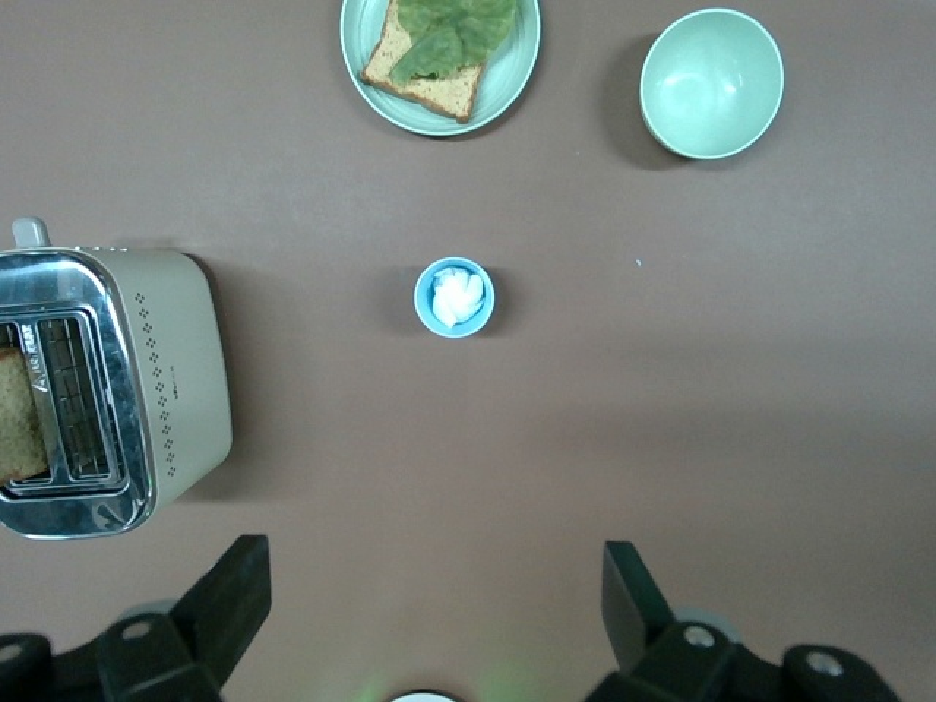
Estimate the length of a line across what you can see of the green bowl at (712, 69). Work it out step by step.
Physical size ~ 13.4 cm
Edges: (641, 84), (783, 84)
Apparent size = 783 - 641 = 142 px
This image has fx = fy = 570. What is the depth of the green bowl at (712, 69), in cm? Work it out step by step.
Depth = focal length * physical size / apparent size = 570 * 13.4 / 142 = 53.8 cm
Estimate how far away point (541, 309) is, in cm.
63.2
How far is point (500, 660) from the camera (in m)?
0.706
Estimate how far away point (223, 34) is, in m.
0.590
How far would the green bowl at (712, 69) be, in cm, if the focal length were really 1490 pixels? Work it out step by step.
Depth = focal length * physical size / apparent size = 1490 * 13.4 / 142 = 140.6 cm
